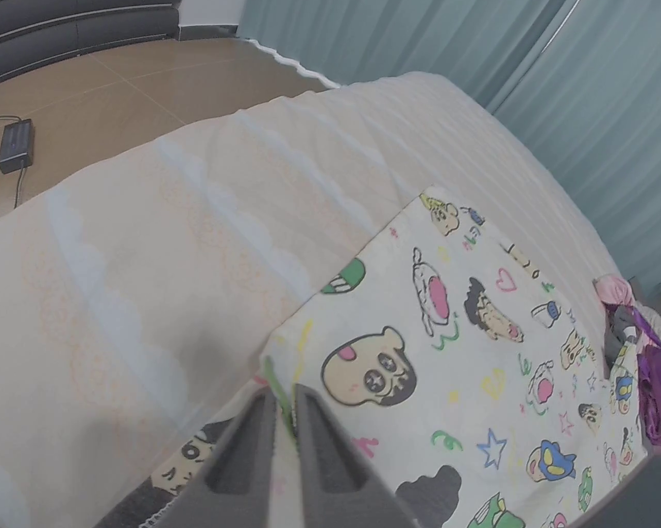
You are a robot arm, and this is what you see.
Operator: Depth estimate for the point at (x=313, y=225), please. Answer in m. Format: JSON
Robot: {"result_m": 0.158}
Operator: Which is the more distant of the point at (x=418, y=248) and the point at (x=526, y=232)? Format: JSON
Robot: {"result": "point at (x=526, y=232)"}
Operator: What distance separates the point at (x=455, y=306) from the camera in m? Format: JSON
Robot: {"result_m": 0.175}
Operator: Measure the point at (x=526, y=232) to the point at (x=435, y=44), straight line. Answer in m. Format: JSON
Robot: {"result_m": 1.306}
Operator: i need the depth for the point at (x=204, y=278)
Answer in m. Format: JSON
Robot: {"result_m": 0.110}
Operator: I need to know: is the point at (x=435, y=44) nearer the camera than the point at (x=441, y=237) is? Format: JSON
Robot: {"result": false}
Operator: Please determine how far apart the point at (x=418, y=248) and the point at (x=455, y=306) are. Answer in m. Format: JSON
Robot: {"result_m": 0.047}
